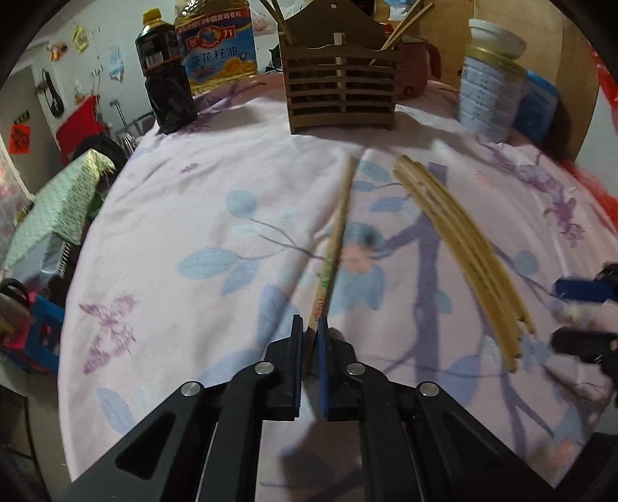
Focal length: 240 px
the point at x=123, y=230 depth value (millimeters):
184
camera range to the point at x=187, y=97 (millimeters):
309
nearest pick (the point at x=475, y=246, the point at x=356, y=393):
point at x=356, y=393
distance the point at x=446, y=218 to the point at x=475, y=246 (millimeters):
36
